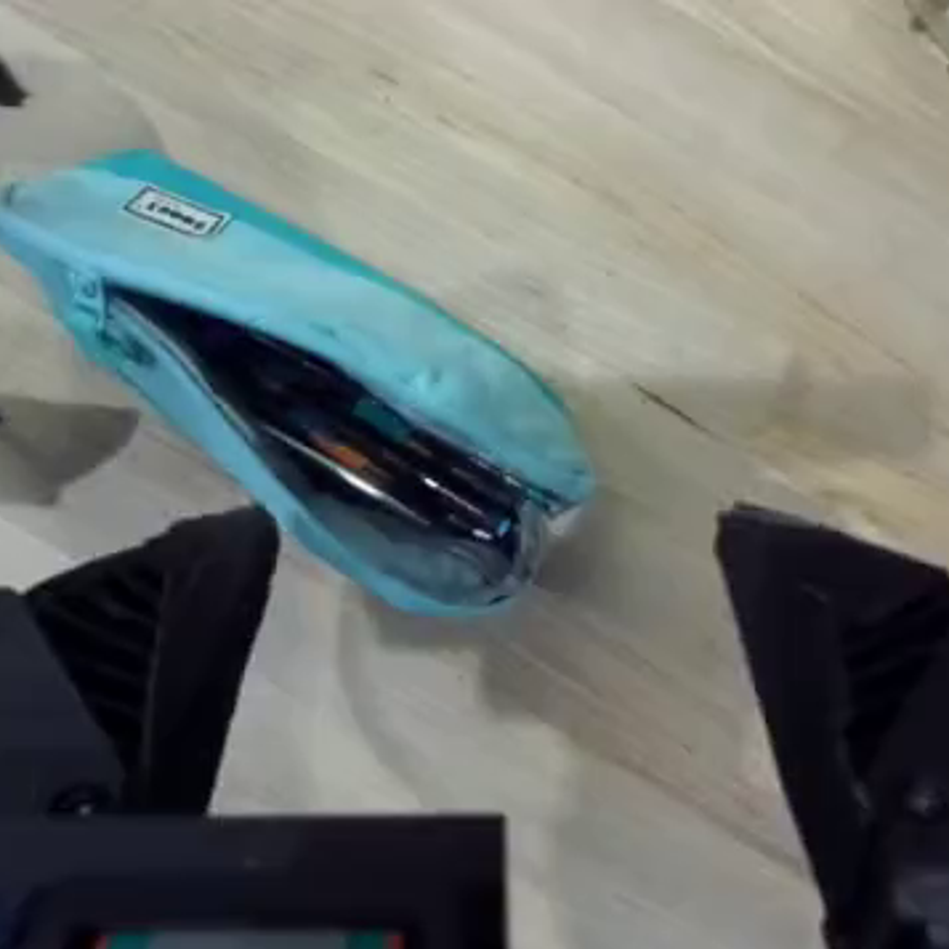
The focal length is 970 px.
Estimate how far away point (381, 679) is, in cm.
40.0
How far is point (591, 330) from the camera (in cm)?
39.2
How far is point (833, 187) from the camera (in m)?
0.386
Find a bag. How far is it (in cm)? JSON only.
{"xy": [293, 400], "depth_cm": 35.8}
